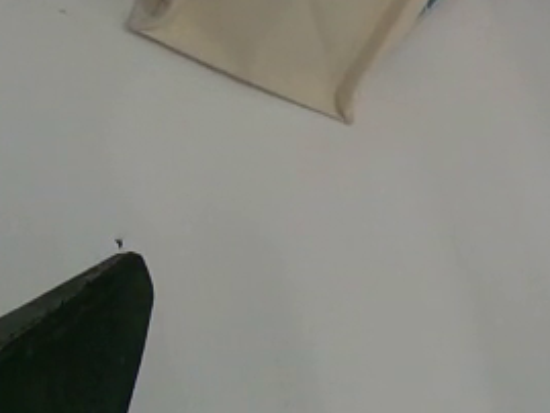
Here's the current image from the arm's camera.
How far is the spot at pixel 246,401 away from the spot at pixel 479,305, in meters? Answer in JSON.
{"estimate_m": 0.172}
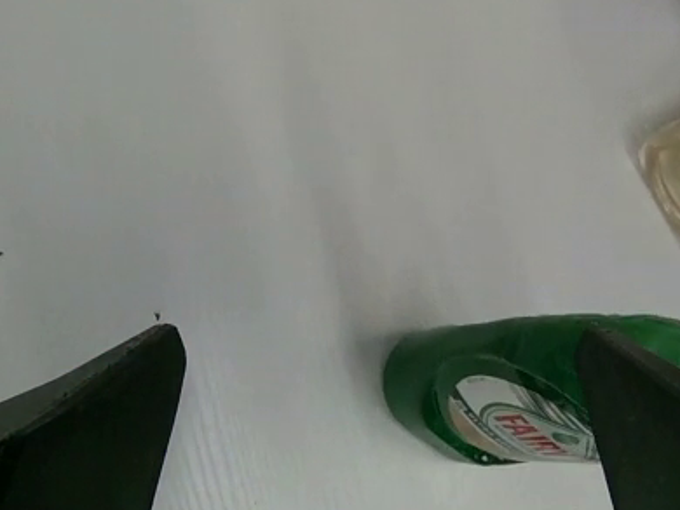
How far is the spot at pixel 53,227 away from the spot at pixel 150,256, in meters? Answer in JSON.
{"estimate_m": 0.041}
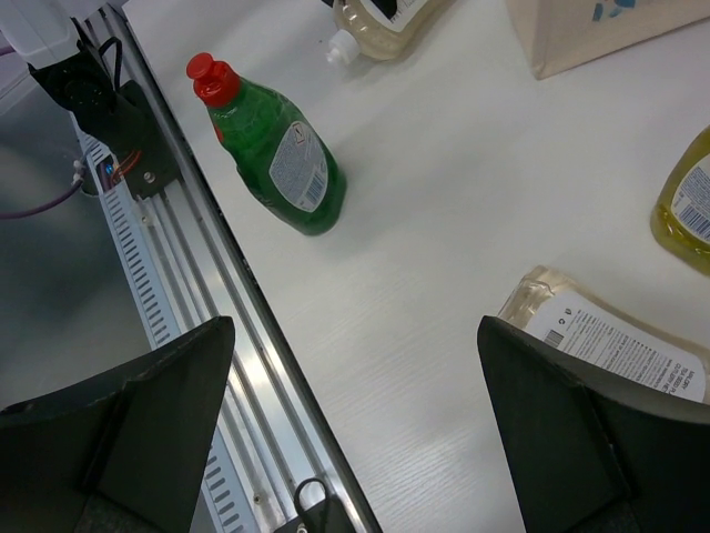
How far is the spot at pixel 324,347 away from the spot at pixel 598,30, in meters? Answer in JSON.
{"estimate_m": 0.387}
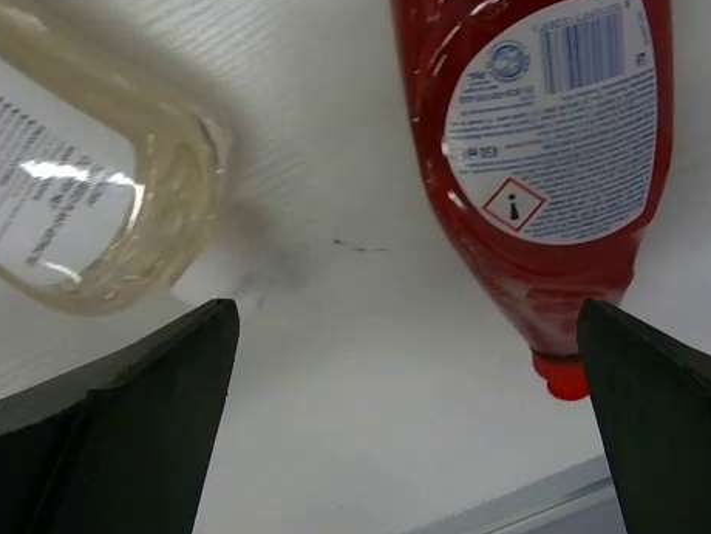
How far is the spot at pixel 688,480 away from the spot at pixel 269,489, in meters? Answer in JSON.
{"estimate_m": 0.277}
